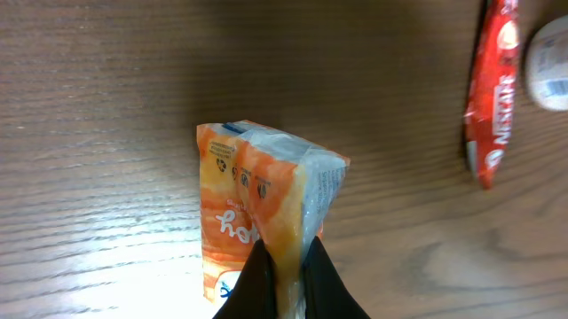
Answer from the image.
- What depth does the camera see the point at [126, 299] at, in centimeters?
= 14.9
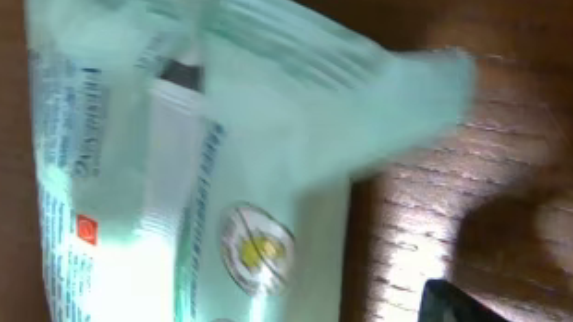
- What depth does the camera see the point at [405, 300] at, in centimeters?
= 11.4
